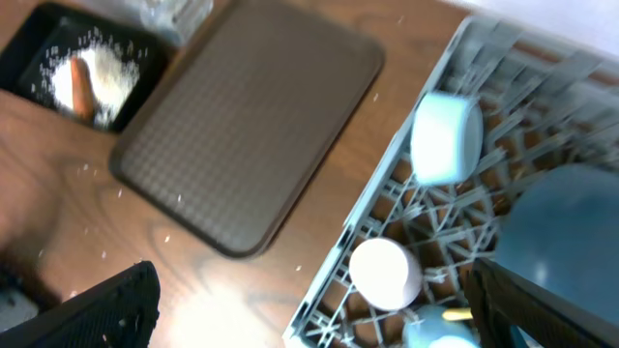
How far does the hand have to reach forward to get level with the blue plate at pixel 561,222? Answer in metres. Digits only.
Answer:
0.173
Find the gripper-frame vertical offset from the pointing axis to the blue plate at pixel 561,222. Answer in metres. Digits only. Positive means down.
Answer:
0.091
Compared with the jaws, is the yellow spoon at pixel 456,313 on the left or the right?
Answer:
right
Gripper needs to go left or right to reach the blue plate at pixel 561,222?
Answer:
right
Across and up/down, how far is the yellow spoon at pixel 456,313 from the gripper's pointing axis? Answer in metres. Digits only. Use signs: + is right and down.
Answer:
0.168, 0.218
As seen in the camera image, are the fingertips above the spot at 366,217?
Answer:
no
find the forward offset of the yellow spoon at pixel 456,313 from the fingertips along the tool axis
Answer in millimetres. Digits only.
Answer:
182
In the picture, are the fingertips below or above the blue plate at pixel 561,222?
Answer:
below
